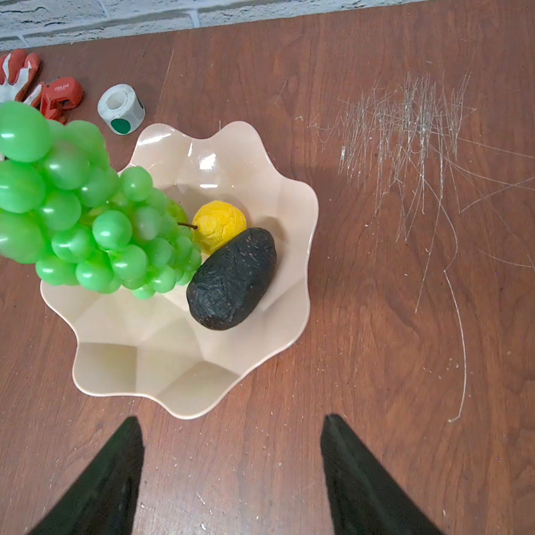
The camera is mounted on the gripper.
**If the white tape roll were pushed sideways until it fit snugly against the avocado, which way would it travel in the photo, right or left?**
right

**Cutting the print down the middle and keeping only the right piece, would you still have most of the white tape roll?**
no

**On which side should I place a label so it sits over the fruit bowl at pixel 146,351, left or right?**
left

**If a ripple spread out evenly in all directions from the camera, which object would it pass first, the lemon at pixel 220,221 or the white tape roll?**
the lemon

**Does the lemon fall short of being as close to the camera as the white tape roll?**
no

